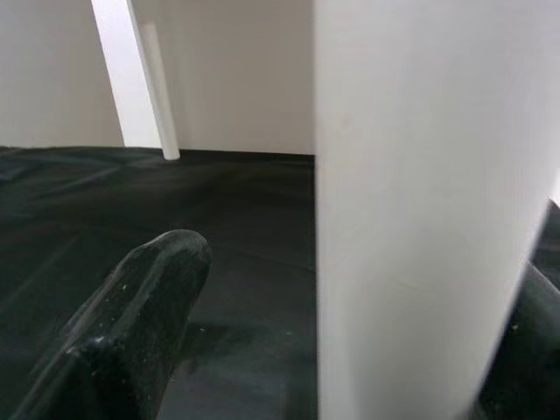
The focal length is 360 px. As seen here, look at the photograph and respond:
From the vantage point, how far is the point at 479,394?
0.218ft

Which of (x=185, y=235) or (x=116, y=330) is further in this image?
(x=185, y=235)

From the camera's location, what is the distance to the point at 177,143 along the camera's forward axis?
61.2 cm

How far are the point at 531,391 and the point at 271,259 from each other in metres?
0.237

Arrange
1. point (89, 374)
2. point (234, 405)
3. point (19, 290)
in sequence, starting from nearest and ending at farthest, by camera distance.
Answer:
point (89, 374) < point (234, 405) < point (19, 290)

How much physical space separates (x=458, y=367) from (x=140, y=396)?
0.188ft

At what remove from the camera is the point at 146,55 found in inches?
22.98

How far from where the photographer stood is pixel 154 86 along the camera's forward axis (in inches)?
23.53

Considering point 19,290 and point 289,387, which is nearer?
point 289,387

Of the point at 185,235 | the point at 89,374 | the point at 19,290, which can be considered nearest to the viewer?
the point at 89,374

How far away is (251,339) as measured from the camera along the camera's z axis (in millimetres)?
212

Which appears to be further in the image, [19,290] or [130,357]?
[19,290]

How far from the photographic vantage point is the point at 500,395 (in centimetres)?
6.5

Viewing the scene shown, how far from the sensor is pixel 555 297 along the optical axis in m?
0.062

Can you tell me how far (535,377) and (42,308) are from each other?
27.3 centimetres

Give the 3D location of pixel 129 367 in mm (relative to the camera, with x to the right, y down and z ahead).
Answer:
(-25, 27, 59)

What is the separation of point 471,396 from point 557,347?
18 millimetres

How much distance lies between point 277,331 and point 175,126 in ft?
1.667

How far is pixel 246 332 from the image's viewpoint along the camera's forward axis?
0.217 meters

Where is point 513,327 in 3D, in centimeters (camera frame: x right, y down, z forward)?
(4.2, 2.2, 6.3)

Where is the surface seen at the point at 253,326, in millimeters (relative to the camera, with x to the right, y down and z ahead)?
(-16, 74, 221)

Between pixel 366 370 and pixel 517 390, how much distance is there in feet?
0.085

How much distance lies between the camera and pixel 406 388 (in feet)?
0.213
